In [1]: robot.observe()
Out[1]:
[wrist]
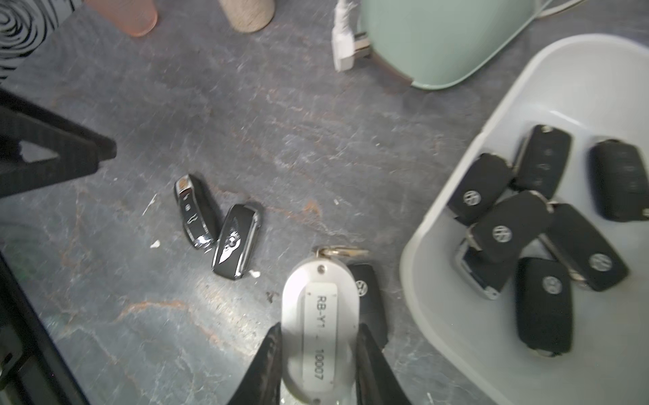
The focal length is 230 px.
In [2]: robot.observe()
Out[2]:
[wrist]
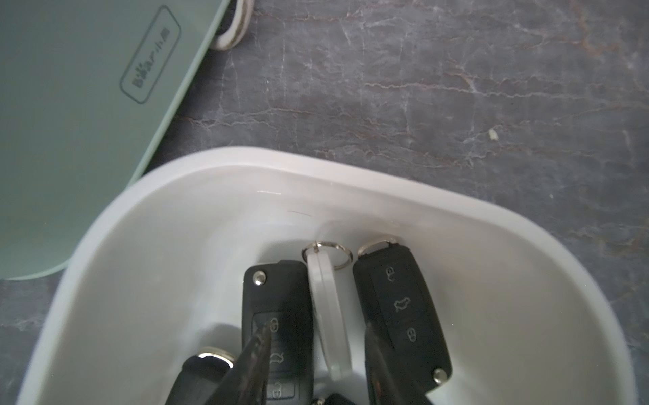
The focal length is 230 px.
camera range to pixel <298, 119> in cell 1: 0.26 meters
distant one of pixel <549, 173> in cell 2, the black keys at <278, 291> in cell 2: Pixel <549, 173> in cell 2
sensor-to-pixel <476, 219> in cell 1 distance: 0.19 meters
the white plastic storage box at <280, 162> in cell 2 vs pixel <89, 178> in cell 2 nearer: The white plastic storage box at <280, 162> in cell 2
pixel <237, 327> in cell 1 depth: 0.22 meters
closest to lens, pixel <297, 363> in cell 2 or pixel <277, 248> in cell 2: Pixel <297, 363> in cell 2
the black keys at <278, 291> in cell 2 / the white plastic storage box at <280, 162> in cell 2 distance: 0.07 meters
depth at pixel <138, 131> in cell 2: 0.11 meters
